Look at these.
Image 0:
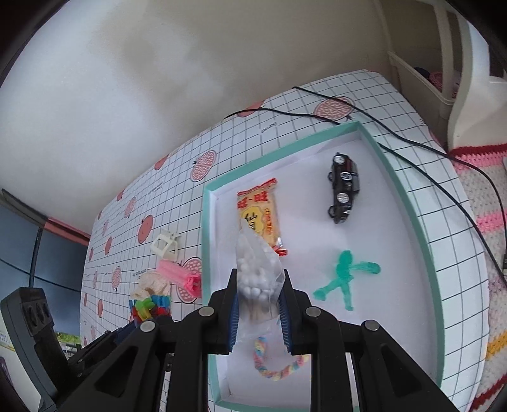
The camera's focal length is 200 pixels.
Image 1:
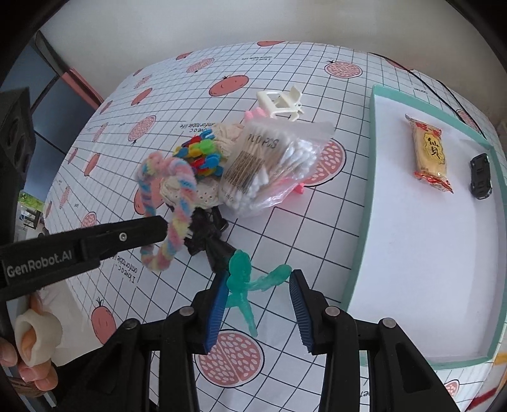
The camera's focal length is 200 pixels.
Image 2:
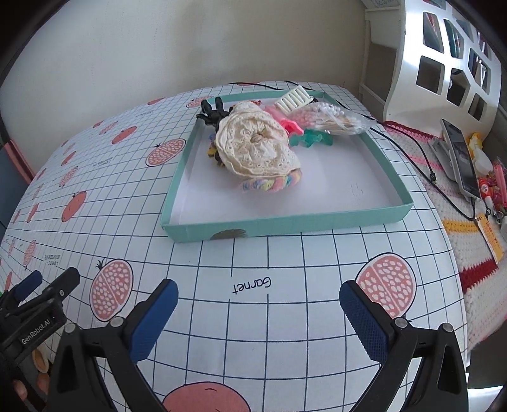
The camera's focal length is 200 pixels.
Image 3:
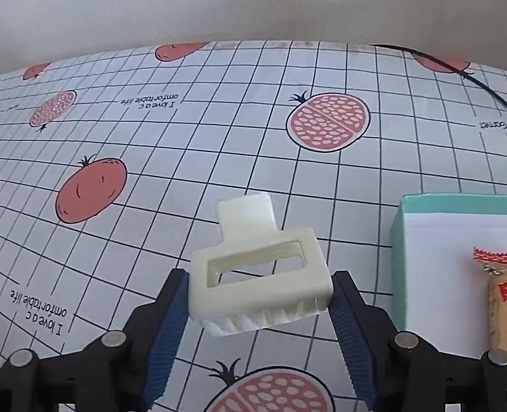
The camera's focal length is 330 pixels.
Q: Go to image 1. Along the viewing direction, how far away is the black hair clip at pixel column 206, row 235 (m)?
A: approximately 0.161 m
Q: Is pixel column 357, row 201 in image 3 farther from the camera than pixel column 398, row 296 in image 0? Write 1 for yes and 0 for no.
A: 1
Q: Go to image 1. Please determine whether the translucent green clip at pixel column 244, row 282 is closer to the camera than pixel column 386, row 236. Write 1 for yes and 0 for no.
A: 1
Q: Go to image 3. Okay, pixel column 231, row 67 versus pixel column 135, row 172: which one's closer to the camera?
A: pixel column 135, row 172
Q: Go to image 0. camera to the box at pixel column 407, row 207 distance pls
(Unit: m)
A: approximately 0.137 m
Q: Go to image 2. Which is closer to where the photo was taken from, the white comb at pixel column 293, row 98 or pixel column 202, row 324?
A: pixel column 202, row 324
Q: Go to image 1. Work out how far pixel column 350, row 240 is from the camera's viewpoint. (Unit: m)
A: approximately 0.156 m
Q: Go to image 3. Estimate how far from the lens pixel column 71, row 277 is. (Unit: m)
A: approximately 0.201 m
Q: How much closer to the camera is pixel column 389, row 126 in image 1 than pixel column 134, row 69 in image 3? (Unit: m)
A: 0.169 m
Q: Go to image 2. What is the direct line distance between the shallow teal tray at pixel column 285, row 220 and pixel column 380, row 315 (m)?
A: approximately 0.098 m
